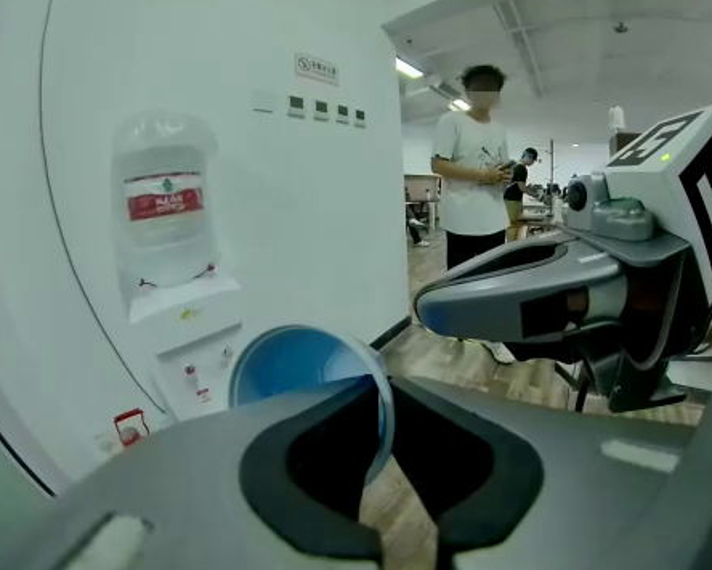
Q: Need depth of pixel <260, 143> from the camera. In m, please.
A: 0.831 metres
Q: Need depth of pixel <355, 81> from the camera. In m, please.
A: 1.046 metres
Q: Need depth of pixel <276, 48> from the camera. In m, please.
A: 0.731 metres
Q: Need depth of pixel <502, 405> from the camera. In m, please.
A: 0.072 metres
